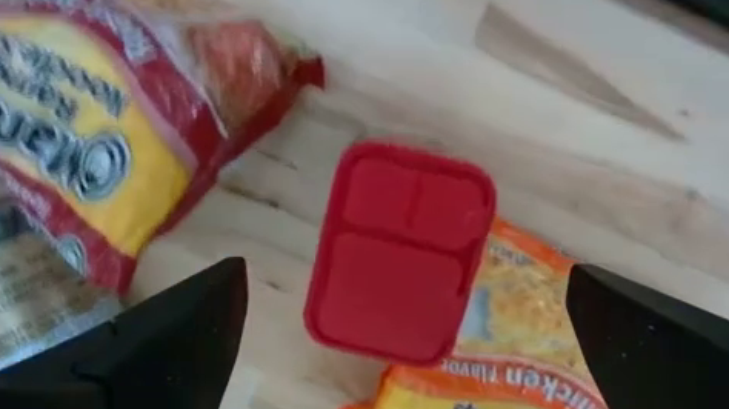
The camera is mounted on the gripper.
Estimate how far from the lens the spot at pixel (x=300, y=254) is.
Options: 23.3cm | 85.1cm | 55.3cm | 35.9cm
23.3cm
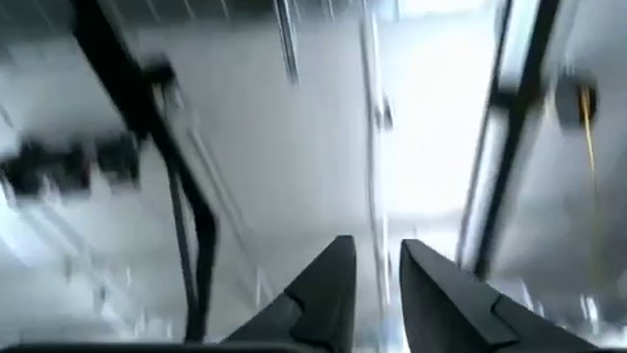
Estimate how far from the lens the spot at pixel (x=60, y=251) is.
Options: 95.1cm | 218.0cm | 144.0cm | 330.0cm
218.0cm
